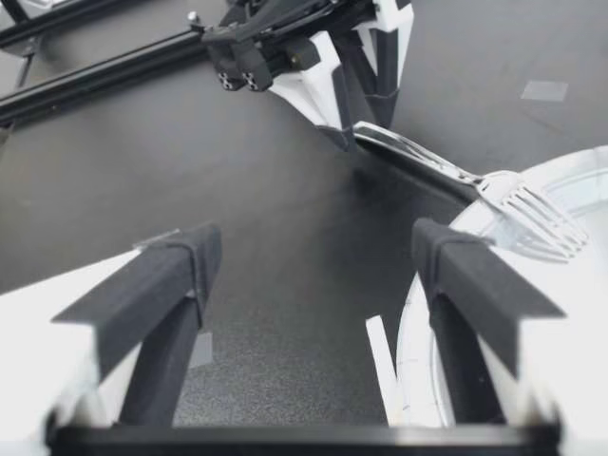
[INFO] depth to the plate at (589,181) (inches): 12.3
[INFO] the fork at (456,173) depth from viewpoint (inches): 15.5
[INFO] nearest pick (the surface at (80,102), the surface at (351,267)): surface at (351,267)
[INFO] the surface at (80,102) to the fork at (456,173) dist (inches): 15.9
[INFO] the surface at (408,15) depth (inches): 13.7
